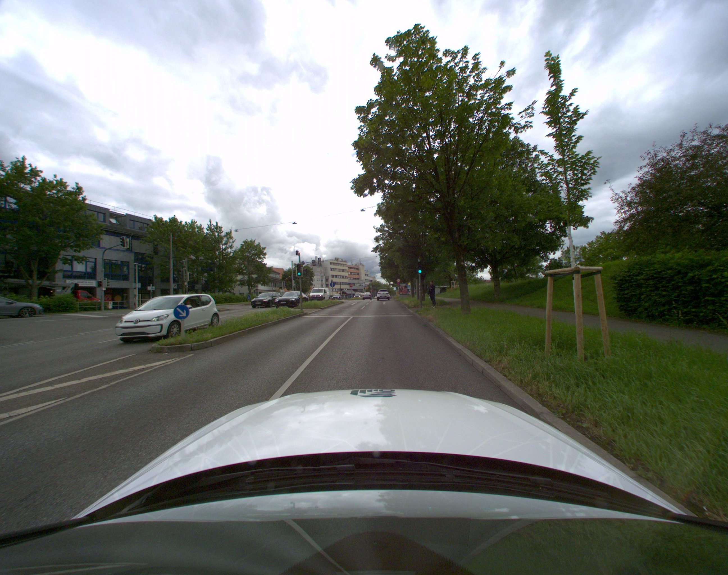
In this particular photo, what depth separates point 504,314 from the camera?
9675 mm

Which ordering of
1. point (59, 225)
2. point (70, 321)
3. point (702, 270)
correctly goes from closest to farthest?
point (702, 270), point (70, 321), point (59, 225)

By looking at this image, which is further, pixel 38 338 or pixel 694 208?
pixel 38 338

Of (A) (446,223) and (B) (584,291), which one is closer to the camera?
(A) (446,223)

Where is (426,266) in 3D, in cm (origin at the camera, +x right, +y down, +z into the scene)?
(484, -163, 2294)

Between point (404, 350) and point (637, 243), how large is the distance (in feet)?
34.1

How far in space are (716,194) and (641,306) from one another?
3.33 metres

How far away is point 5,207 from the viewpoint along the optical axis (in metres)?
30.1

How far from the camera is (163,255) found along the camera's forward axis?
41.7 m

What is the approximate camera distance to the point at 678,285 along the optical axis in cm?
741

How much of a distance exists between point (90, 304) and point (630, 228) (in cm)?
4530

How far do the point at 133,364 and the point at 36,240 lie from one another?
1328 inches

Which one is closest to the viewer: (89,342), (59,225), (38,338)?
(89,342)

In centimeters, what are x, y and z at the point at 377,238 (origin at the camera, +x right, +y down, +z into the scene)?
(70, -404, 2334)

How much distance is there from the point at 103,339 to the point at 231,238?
44174 mm

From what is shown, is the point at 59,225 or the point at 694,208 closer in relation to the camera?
the point at 694,208

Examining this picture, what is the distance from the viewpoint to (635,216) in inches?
355

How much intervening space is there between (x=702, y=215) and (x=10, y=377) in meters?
18.0

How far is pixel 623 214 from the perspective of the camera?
10.4 metres

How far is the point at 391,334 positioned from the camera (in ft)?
29.3

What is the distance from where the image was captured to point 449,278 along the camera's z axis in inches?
1901

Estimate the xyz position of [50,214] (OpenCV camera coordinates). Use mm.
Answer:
(-33755, -7474, 28902)

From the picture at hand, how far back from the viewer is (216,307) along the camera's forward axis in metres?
11.5
